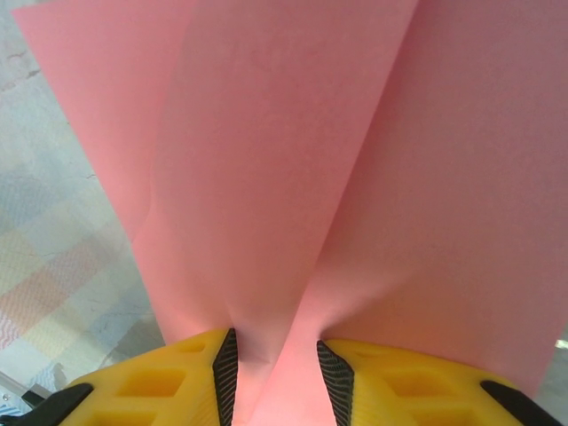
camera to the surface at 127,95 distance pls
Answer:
Approximately 6.6cm
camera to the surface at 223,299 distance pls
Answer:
Approximately 8.7cm
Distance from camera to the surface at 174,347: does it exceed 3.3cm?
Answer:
Yes
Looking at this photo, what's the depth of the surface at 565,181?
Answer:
Approximately 4.6cm
